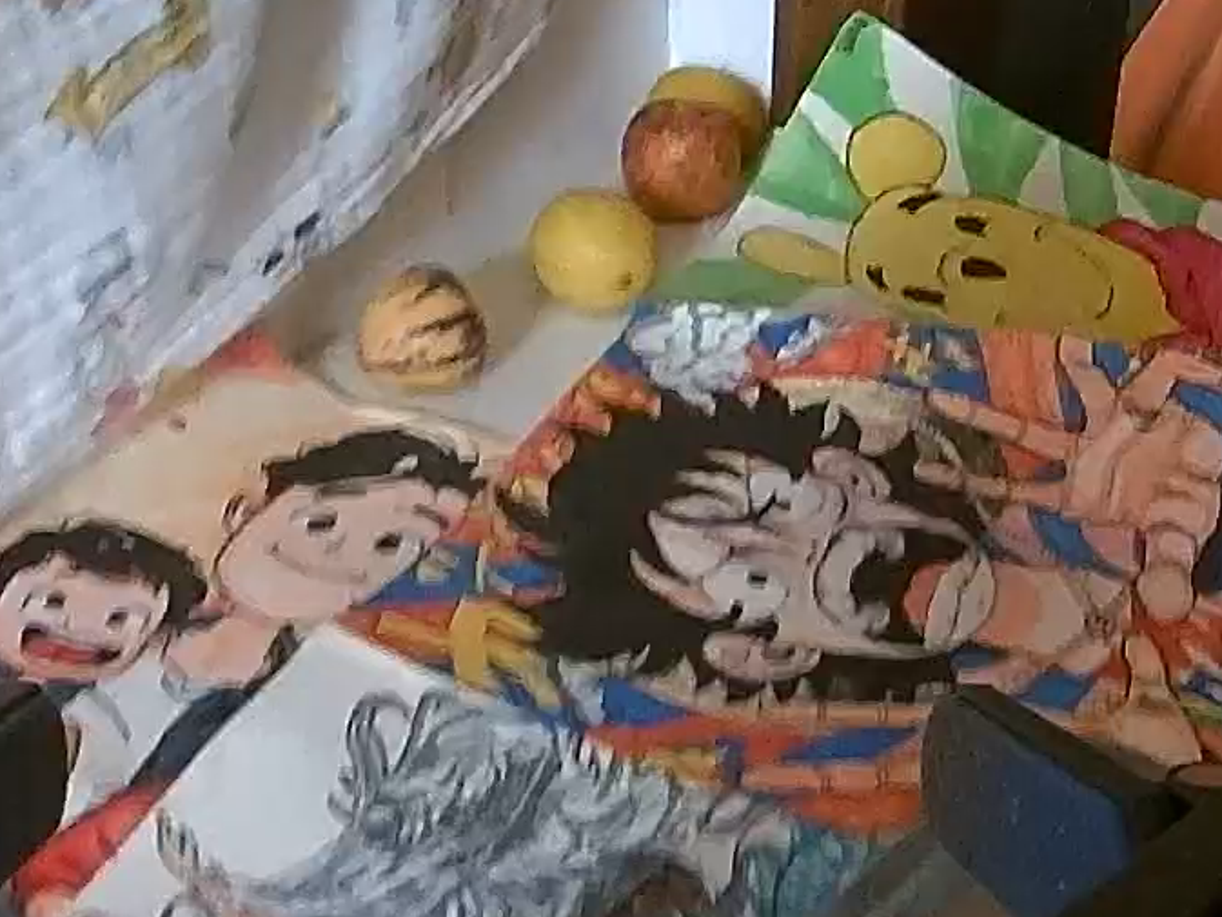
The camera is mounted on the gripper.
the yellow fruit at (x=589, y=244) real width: 6 cm
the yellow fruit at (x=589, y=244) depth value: 60 cm
